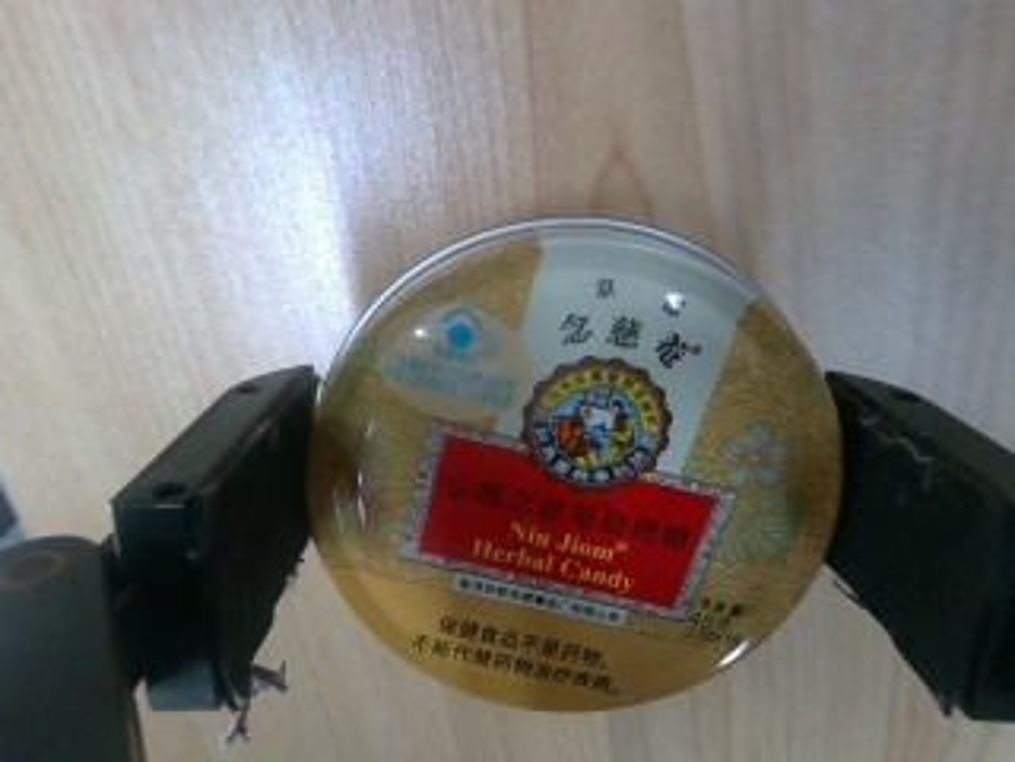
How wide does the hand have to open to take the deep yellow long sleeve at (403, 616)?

I can't see the deep yellow long sleeve here.

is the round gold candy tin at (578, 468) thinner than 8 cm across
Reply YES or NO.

YES.

